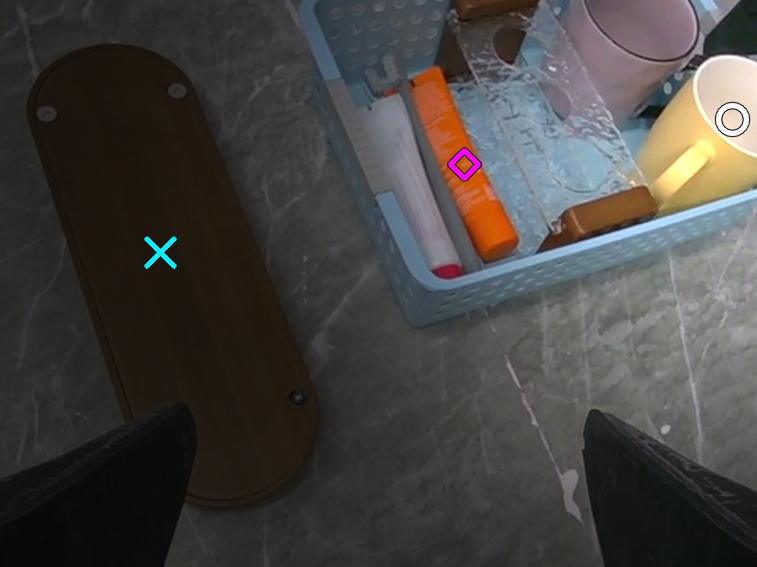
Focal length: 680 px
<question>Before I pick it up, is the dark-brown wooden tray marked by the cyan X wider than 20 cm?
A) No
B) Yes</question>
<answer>A</answer>
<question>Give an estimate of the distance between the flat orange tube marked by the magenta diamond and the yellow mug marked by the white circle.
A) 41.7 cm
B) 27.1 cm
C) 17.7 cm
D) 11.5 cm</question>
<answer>C</answer>
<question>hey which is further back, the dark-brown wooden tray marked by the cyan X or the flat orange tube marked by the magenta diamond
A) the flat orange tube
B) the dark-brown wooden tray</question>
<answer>A</answer>
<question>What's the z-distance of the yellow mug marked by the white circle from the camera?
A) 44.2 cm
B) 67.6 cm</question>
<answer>A</answer>
